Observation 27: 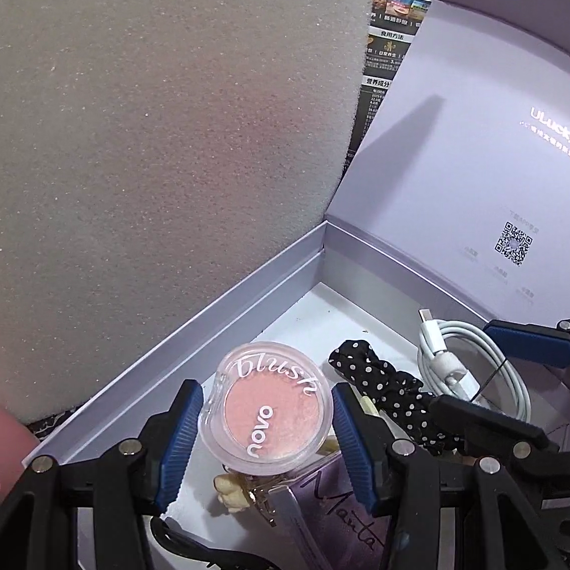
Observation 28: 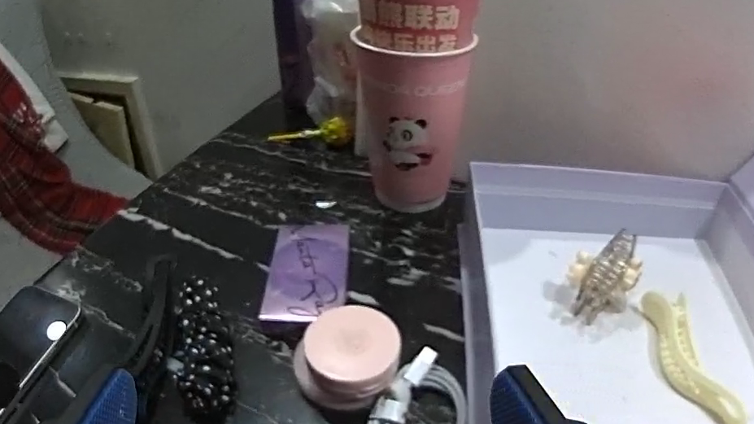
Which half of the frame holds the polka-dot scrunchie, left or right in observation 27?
right
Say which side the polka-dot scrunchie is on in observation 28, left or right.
left
